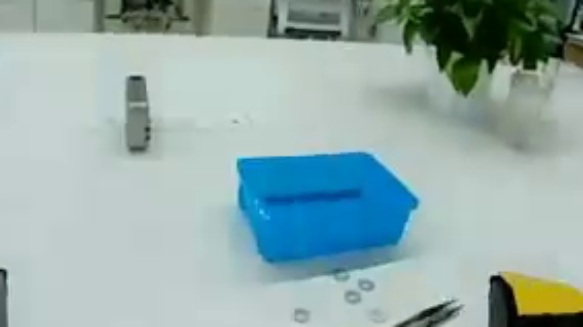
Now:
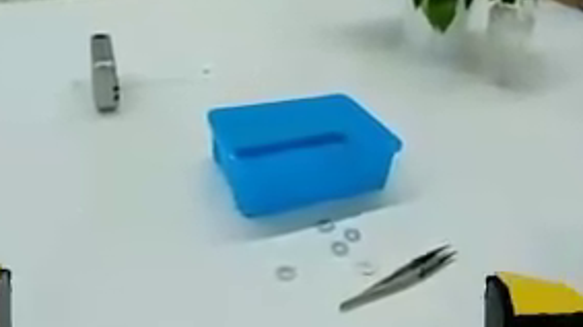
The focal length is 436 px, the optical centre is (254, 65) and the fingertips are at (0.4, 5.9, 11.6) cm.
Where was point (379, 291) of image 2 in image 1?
out of view
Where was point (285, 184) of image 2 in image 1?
[305, 233]
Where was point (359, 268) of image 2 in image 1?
[370, 316]
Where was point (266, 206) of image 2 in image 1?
[286, 253]
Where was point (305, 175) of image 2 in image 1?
[325, 226]
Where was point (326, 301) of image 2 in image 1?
out of view
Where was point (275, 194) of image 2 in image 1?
[295, 242]
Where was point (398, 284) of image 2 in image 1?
out of view
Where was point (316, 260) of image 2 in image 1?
[330, 306]
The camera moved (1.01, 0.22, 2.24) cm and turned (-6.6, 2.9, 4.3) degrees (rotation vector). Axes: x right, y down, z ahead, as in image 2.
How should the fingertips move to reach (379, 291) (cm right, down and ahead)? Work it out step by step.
Match in image 1: out of view, so can't triangulate
Depth ≈ 29.7 cm
Right of the camera ≈ 9.7 cm
Down from the camera ≈ 17.6 cm
From the fingertips = (right, down, depth) - fingertips = (9.7, 17.6, 29.7) - (0.4, 5.9, 11.6) = (9.3, 11.7, 18.1) cm
Between the fingers? no
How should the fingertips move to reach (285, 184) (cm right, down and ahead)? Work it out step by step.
Match in image 1: (305, 233)
Lens distortion: too large to triangulate
Depth ≈ 36.7 cm
Right of the camera ≈ 2.7 cm
Down from the camera ≈ 10.3 cm
From the fingertips = (right, down, depth) - fingertips = (2.7, 10.3, 36.7) - (0.4, 5.9, 11.6) = (2.3, 4.4, 25.1) cm
Between the fingers? no
